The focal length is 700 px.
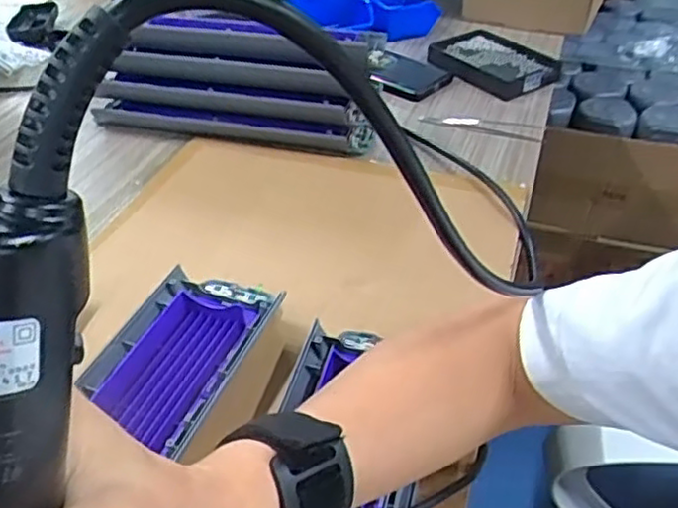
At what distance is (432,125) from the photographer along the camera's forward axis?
2.458ft

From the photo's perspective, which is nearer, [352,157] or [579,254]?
[352,157]

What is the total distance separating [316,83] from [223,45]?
0.108m

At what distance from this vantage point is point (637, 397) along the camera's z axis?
0.970 feet

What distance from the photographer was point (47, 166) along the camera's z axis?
0.457 ft

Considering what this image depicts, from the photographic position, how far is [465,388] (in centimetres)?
32.1

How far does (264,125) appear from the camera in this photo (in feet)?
2.333

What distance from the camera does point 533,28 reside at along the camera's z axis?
104.6 centimetres

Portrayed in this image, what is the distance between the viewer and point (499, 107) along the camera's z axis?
782 millimetres

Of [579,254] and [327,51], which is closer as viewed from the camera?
[327,51]

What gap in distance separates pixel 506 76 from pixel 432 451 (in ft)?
2.058

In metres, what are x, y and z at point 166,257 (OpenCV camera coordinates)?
(-0.154, 0.003, 0.620)

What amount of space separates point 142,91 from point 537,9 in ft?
1.997

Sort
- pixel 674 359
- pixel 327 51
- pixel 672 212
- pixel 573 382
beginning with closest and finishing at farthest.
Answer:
pixel 674 359, pixel 573 382, pixel 327 51, pixel 672 212

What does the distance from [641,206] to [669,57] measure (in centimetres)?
27.4

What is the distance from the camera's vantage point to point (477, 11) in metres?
1.014

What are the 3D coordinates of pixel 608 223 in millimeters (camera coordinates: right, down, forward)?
(416, -47, 1075)

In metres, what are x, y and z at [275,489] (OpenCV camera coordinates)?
(-0.021, 0.080, 0.235)

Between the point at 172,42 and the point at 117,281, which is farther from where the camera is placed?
the point at 172,42

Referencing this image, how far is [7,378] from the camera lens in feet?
0.455

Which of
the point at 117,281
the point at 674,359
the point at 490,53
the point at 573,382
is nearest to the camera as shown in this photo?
the point at 674,359

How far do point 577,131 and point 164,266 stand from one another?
67.0cm

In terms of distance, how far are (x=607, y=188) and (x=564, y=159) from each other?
0.082 m
